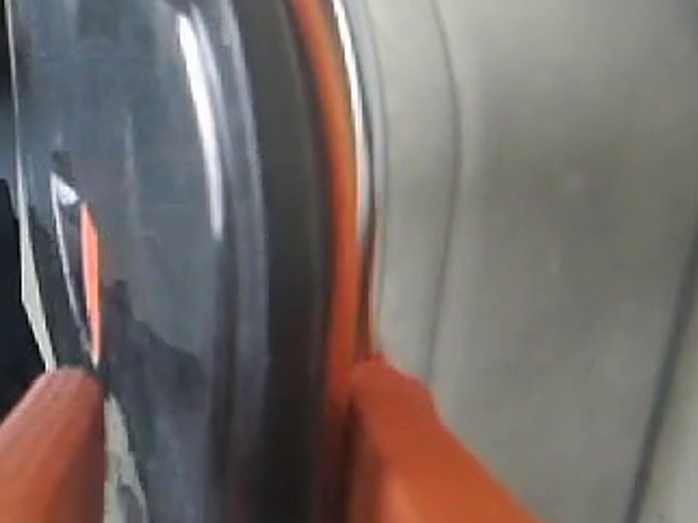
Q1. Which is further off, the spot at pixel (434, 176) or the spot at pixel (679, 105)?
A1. spot at pixel (679, 105)

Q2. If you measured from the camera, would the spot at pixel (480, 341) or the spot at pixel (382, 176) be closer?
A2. spot at pixel (382, 176)

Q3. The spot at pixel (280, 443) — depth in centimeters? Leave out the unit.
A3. 11.3

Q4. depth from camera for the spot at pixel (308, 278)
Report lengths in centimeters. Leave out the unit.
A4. 11.1

